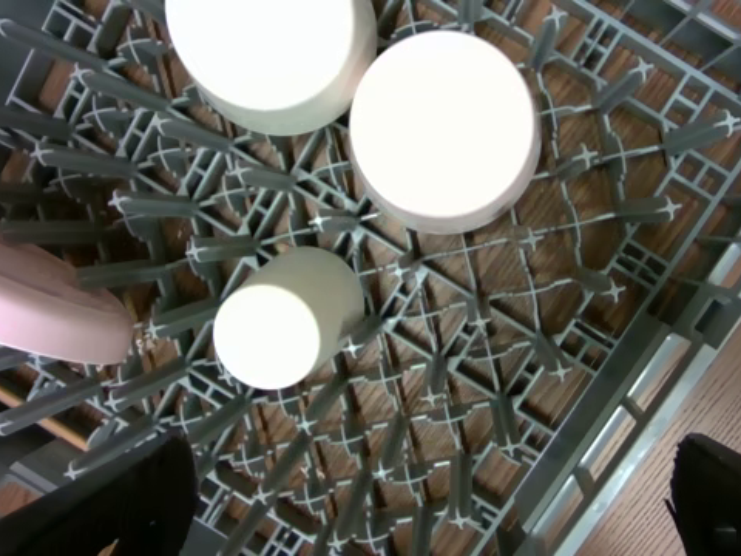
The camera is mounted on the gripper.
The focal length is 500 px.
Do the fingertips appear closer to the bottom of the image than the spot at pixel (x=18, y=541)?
no

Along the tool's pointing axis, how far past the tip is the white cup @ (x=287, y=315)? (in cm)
15.3cm

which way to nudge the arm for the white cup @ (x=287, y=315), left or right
left

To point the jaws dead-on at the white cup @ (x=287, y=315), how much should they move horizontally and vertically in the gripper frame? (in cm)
7.5cm to the left; 5.4cm down

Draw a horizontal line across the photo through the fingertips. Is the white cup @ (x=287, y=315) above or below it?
above

